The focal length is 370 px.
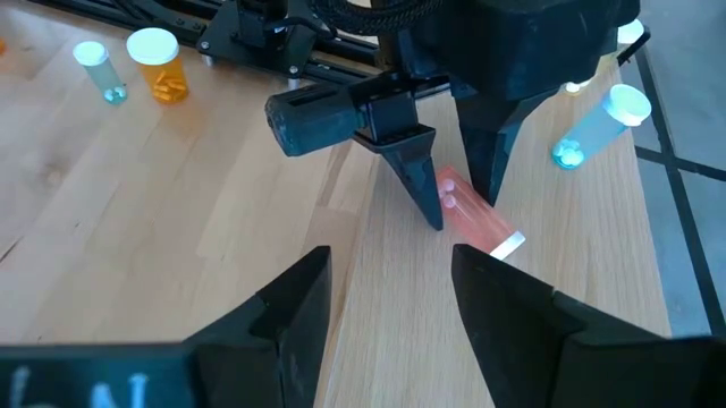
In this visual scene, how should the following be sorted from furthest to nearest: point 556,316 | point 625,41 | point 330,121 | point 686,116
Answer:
point 686,116 → point 625,41 → point 330,121 → point 556,316

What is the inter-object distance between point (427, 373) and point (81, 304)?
28.9cm

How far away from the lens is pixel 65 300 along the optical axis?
0.299m

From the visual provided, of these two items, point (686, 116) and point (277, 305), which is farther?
point (686, 116)

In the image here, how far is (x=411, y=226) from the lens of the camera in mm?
223

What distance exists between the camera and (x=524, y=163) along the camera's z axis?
0.261 metres

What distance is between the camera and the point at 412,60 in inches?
6.82

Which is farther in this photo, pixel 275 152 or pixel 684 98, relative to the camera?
pixel 684 98

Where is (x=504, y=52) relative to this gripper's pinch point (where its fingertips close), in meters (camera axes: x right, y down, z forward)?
(0.040, -0.071, 0.020)

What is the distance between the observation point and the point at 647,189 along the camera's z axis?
5.367 ft

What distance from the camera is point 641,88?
2.021 m

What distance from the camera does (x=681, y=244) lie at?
1.522m

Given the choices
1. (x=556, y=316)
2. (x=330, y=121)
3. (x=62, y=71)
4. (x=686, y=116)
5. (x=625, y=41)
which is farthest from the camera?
(x=686, y=116)

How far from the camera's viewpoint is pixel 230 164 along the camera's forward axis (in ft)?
1.258

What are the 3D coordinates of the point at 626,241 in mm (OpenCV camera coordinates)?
(178, 28, 243)

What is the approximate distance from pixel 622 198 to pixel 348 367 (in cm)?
22.5

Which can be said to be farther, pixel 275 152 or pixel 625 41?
pixel 275 152

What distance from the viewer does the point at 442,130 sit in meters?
0.264

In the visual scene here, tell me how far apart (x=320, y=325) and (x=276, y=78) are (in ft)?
1.356

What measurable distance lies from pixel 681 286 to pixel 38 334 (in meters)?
1.894

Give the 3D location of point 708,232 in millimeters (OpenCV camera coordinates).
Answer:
(1516, 145, 1579)

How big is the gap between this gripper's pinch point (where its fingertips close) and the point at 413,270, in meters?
0.105

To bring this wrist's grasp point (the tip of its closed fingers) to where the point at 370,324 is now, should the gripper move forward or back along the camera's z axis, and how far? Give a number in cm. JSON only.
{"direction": "forward", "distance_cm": 8.3}

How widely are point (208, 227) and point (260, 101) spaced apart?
164mm

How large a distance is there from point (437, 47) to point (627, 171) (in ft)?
0.681

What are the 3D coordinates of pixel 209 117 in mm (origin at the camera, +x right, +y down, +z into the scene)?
(-169, -92, 406)

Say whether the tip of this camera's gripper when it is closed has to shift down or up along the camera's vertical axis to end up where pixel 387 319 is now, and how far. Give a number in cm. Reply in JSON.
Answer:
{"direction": "down", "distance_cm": 4.5}
